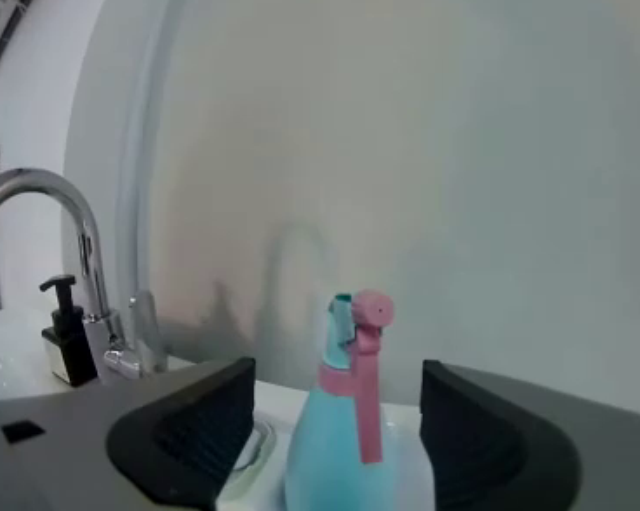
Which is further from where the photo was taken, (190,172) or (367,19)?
(190,172)

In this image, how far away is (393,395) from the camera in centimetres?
35.9

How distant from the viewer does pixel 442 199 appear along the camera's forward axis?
31.5 cm

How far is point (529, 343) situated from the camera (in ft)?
0.964

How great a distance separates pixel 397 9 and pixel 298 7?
6.93 inches

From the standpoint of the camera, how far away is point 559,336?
0.279 m

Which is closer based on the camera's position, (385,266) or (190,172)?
(385,266)

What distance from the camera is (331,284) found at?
37.5cm

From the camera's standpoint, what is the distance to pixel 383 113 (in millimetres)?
327

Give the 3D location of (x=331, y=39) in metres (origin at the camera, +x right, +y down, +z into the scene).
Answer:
(0.013, -0.341, 0.338)

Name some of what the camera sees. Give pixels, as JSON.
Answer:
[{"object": "teal spray bottle", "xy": [341, 473]}]

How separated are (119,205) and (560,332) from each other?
0.830 meters

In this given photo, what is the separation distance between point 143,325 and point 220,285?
0.202 metres

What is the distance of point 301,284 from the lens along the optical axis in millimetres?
390

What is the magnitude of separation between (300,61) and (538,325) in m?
0.533

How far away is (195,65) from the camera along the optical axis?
0.430 m

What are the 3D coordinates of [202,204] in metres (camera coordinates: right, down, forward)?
(-0.208, -0.088, 0.441)
